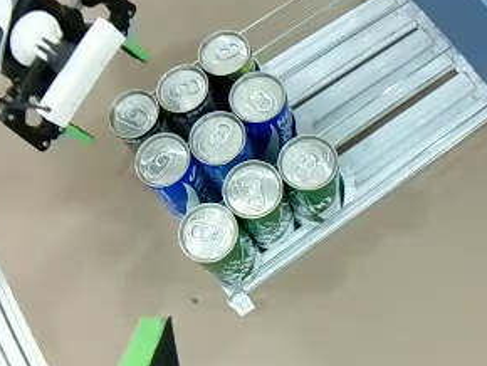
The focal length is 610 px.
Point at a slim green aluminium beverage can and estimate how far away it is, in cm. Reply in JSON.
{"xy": [308, 165], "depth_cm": 51.7}
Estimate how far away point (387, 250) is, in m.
0.629
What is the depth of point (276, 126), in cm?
54.5
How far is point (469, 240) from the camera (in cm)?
62.8
